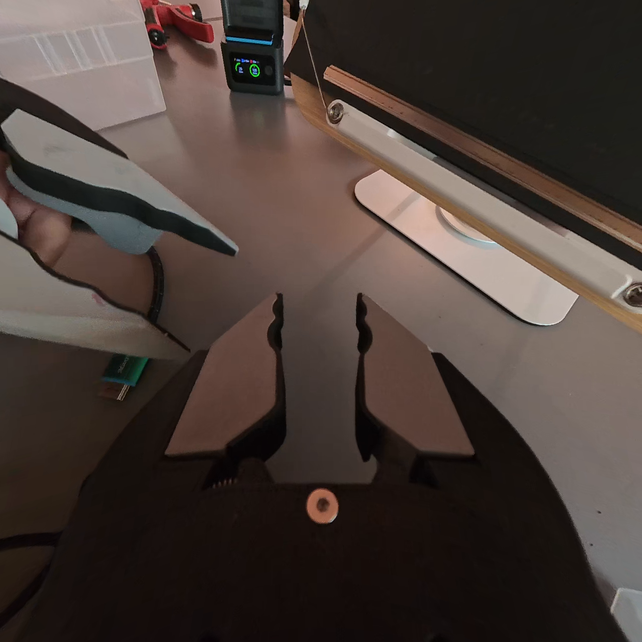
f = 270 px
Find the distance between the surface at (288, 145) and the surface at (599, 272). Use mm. 317
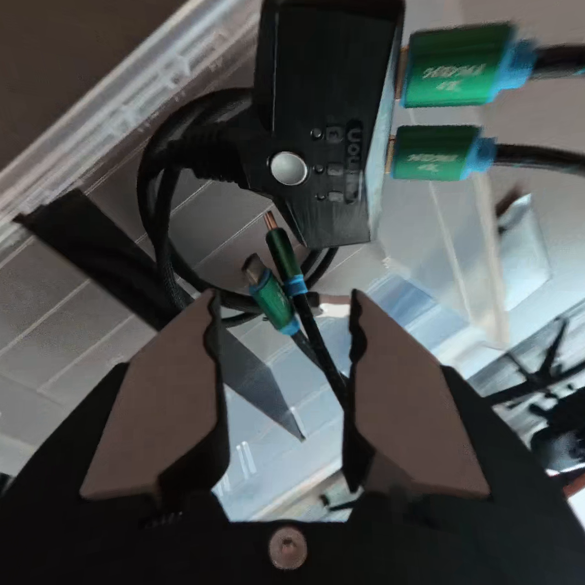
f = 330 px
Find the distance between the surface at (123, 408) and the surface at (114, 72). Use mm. 81
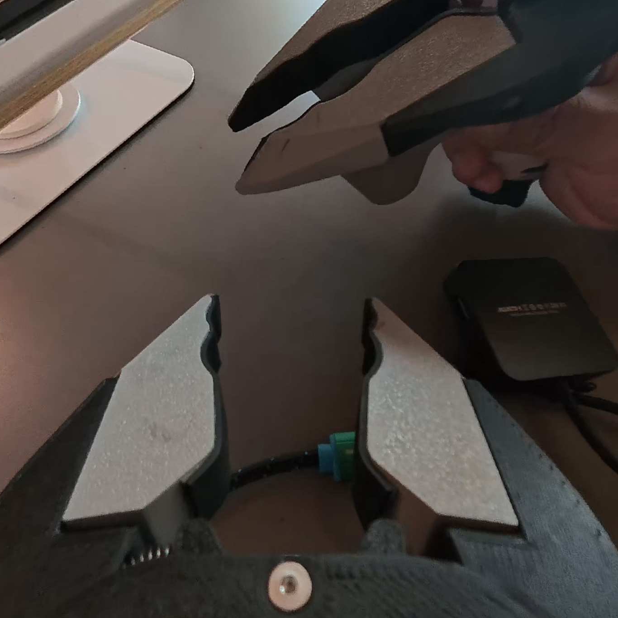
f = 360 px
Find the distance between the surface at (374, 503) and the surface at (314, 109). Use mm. 127
